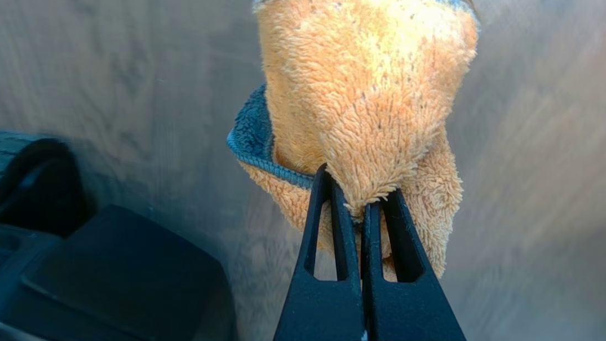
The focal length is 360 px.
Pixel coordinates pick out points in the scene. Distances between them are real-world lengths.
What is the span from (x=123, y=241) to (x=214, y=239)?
0.396 ft

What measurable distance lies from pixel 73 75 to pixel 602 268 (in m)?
0.704

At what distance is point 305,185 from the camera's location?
0.129 metres

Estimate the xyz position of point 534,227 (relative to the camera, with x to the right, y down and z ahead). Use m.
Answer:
(0.298, 0.074, 0.442)

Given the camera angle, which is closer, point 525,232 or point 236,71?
point 236,71

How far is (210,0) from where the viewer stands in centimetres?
33.7

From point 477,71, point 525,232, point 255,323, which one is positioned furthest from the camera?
point 255,323

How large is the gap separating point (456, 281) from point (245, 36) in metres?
0.436

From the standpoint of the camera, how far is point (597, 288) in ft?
1.619

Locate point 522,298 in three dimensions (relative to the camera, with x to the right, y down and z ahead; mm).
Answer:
(335, 196, 521)

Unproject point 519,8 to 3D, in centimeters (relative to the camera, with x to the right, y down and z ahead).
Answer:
(19.2, -14.4, 31.0)

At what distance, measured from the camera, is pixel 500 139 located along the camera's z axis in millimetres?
379

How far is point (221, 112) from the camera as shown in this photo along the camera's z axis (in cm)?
39.7

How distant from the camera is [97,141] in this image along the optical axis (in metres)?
0.434

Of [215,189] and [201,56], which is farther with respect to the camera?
[215,189]

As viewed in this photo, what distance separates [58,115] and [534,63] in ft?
1.660

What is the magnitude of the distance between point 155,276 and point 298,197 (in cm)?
34.6

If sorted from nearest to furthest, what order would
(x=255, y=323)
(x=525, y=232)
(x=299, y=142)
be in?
1. (x=299, y=142)
2. (x=525, y=232)
3. (x=255, y=323)

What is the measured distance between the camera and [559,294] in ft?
1.664

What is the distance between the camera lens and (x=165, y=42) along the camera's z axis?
362 millimetres

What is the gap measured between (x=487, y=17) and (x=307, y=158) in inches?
11.18

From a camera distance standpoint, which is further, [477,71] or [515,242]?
[515,242]

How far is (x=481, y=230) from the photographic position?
45.0 cm
